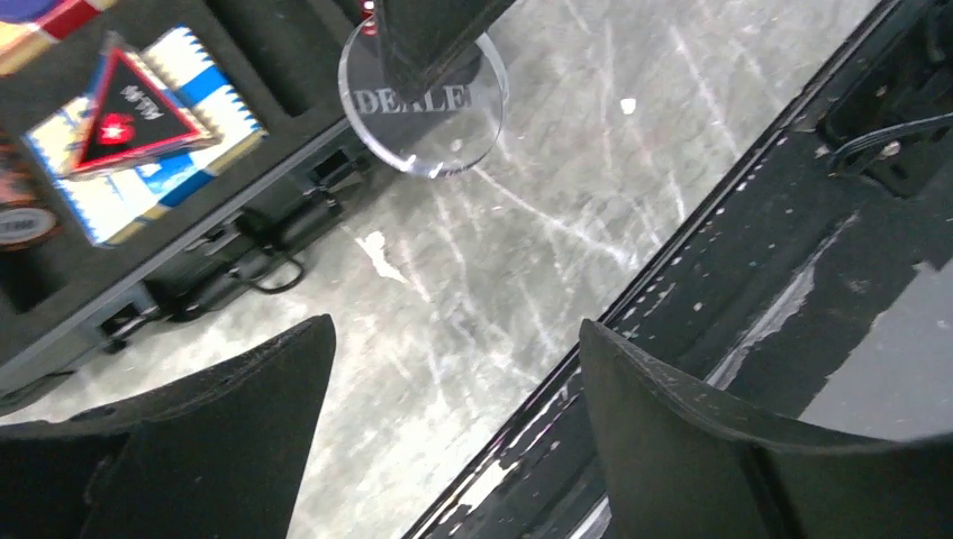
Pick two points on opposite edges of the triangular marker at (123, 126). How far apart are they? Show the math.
Actual size: about 5.8 cm
Edges: (71, 178), (165, 86)
Apparent size = sqrt((165 - 71)^2 + (178 - 86)^2) = 132 px
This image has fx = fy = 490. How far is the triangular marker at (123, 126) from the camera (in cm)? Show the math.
Distance = focal length * actual size / apparent size = 490 * 5.8 / 132 = 21.5 cm
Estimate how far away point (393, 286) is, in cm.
28.9
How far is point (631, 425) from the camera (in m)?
0.104
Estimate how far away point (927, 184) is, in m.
0.290
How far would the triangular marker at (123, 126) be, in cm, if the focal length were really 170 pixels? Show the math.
Distance = focal length * actual size / apparent size = 170 * 5.8 / 132 = 7.5 cm
